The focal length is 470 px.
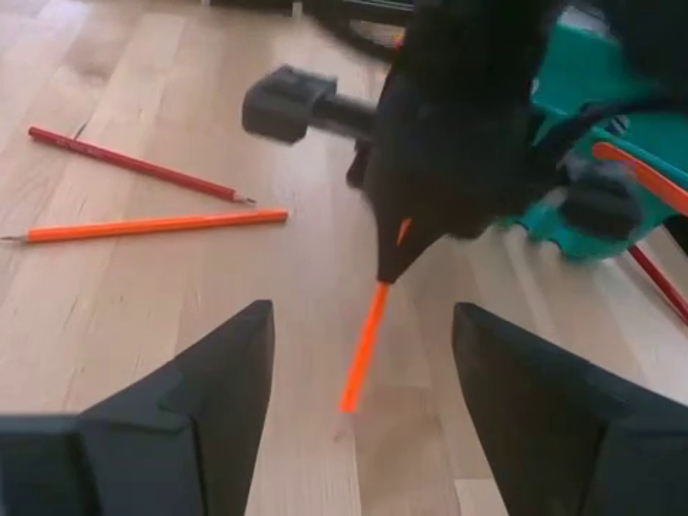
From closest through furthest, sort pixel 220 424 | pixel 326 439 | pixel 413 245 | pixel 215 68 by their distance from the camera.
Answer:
pixel 220 424 → pixel 326 439 → pixel 413 245 → pixel 215 68

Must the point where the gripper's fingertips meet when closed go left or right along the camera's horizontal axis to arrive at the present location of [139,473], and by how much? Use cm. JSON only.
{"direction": "left", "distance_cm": 2.5}

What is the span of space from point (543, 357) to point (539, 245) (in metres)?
0.301

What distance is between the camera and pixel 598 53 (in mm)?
382

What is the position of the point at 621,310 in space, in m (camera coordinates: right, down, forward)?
(0.189, 0.036, 0.330)

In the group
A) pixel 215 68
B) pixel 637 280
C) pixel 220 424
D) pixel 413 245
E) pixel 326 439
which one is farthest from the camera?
pixel 215 68

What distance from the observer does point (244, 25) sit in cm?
51.4

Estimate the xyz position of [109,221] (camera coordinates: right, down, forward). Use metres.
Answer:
(-0.150, -0.023, 0.291)

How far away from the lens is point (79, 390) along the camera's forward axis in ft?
0.716

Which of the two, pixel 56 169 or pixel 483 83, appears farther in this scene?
pixel 56 169

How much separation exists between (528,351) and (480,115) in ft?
0.349

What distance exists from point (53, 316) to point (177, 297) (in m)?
0.064

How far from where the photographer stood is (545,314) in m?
0.313

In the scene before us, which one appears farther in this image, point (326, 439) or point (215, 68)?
point (215, 68)

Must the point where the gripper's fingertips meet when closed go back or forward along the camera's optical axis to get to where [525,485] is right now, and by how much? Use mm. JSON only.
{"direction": "back", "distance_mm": 30}

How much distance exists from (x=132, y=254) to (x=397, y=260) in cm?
15.9

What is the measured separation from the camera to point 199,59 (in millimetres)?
446

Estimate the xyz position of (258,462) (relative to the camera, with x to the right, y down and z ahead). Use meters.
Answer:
(-0.040, 0.095, 0.215)

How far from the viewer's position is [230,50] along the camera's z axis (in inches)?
18.43

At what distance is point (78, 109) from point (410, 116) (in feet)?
1.003

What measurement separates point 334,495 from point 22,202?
10.19 inches

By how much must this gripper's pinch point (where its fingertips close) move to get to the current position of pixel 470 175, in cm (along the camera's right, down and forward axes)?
(4.0, -4.6, 5.4)

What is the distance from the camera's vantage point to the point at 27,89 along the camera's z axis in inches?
14.31

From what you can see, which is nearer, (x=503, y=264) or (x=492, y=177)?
(x=492, y=177)

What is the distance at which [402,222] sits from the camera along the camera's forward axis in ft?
0.788

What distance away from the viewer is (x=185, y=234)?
297mm

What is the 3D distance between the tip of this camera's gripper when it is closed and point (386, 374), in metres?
0.158
